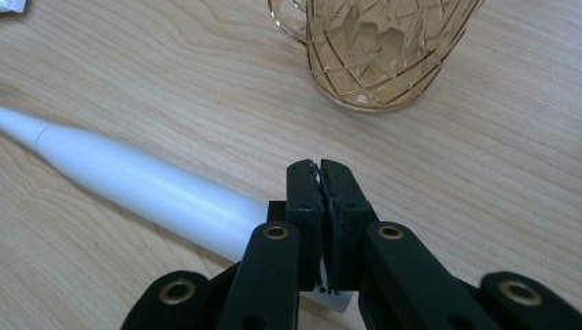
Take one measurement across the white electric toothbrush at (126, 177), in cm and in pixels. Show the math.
Physical size ≈ 2.5 cm
Edge pixels: (116, 201), (138, 150)
Size in the image = √((138 - 116)² + (201 - 150)²) = 56 px
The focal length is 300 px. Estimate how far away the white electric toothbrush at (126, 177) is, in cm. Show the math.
Distance = focal length × physical size / size in the image = 300 × 2.5 / 56 = 13.4 cm
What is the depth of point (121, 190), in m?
0.126
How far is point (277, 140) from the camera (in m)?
0.150
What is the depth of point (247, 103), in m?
0.161
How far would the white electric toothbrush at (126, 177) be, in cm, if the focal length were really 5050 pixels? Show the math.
Distance = focal length × physical size / size in the image = 5050 × 2.5 / 56 = 225.4 cm
